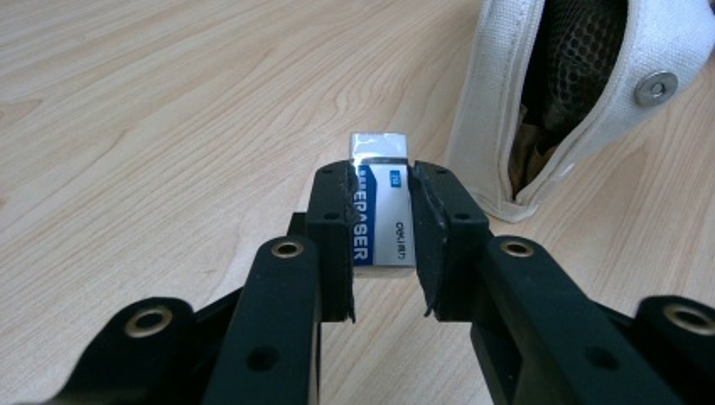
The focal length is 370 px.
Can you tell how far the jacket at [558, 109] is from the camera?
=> jacket not found
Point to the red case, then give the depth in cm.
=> red case not visible
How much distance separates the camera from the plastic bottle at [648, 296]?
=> can't see any plastic bottle
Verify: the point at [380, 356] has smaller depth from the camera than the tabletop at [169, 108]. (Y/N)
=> Y
